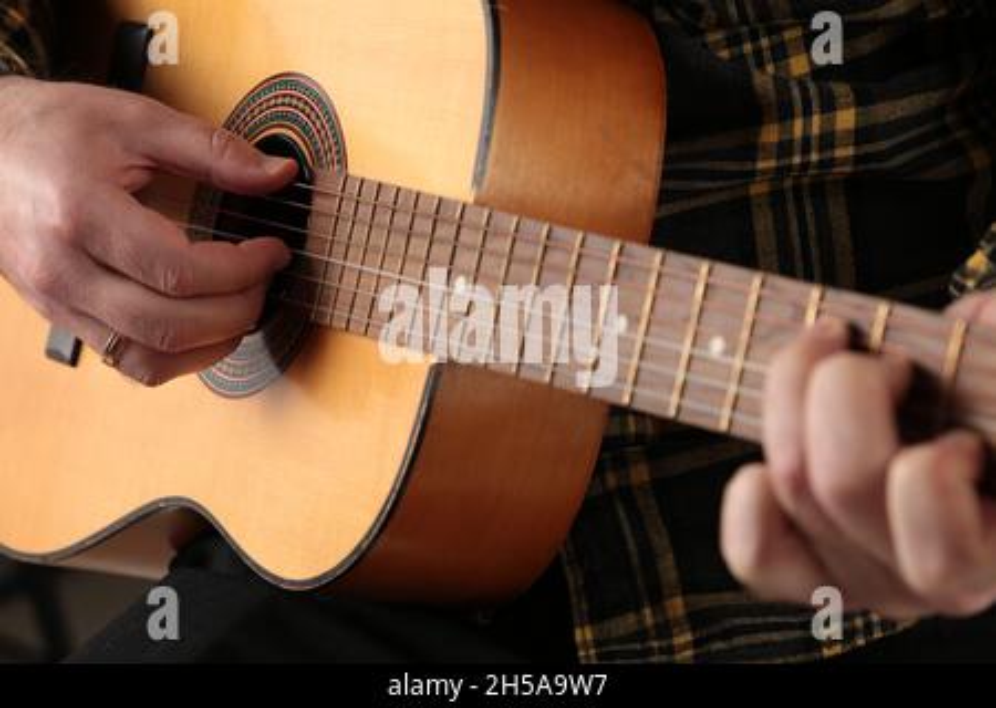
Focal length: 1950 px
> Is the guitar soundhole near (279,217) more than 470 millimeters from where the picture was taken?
yes
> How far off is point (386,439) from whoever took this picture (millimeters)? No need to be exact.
700
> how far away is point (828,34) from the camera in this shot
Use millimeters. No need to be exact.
724
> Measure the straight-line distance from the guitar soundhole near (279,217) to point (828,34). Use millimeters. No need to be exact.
217
